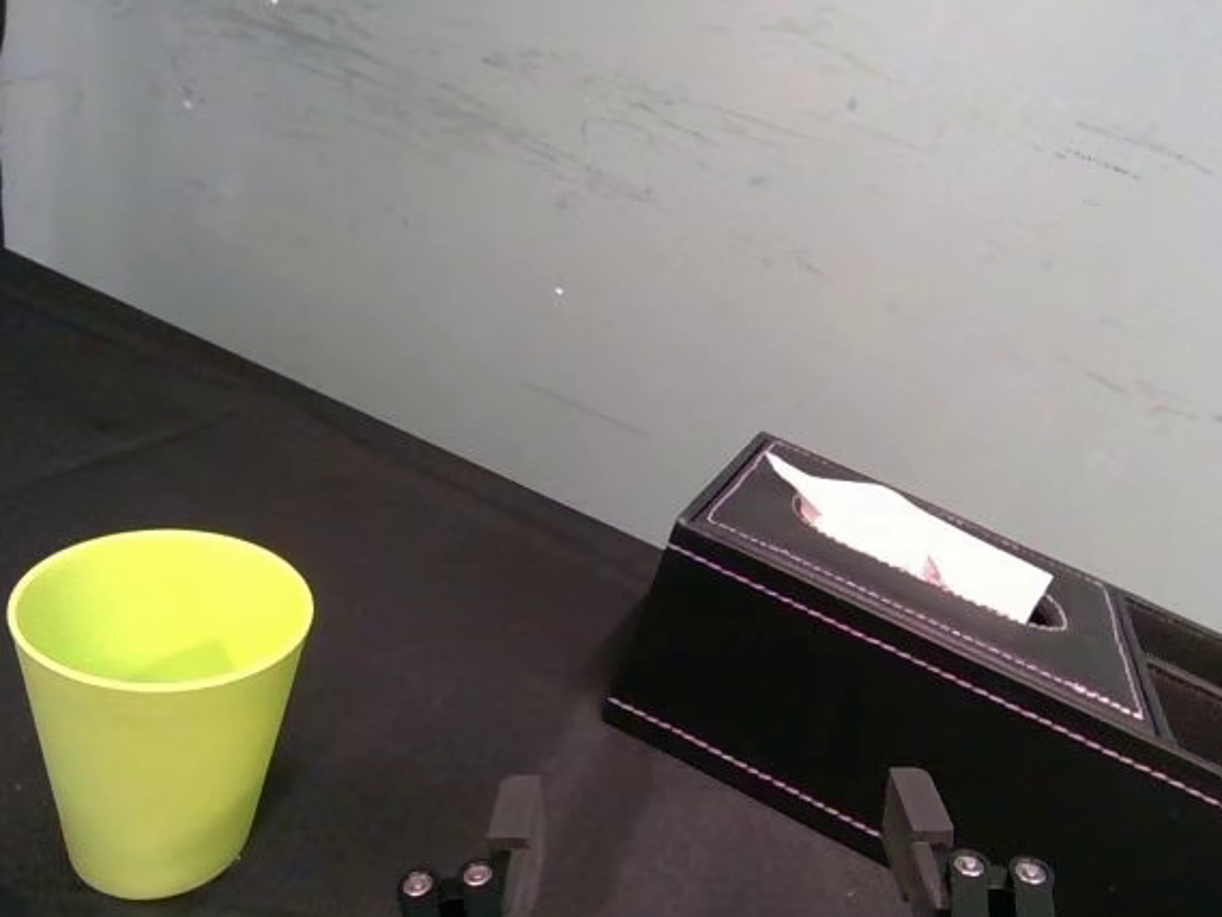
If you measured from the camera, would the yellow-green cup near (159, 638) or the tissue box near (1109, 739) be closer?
yellow-green cup
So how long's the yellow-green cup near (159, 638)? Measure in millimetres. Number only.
93
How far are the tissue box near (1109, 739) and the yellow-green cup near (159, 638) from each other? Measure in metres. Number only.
0.285
